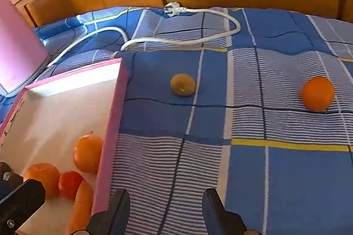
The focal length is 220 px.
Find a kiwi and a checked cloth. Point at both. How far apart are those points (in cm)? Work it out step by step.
Kiwi: at (183, 85), depth ≈ 24.3 cm
Checked cloth: at (295, 172), depth ≈ 16.4 cm
Gap across the image ≈ 12.8 cm
Depth gap = 24.3 − 16.4 = 7.9 cm
Total distance = √(gap across the image² + depth gap²) = √(12.8² + 7.9²) = 15.0 cm
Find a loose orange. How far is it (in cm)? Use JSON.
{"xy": [317, 93], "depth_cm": 17.9}
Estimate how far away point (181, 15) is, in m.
0.373
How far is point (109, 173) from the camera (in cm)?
19.6
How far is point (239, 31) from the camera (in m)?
0.304
